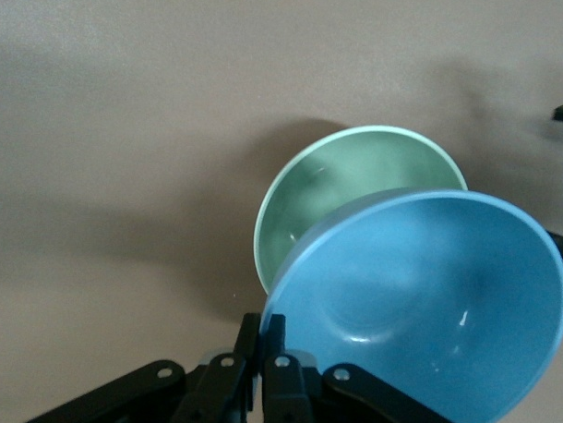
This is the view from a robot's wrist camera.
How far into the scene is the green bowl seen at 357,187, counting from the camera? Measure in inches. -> 9.4 in.
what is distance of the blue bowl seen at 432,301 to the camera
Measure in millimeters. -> 192 mm.
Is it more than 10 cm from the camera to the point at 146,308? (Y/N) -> Y.
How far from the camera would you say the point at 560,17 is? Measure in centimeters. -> 23.5 cm.
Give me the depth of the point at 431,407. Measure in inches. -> 7.0 in.
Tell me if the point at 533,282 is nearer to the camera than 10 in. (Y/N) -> Y.
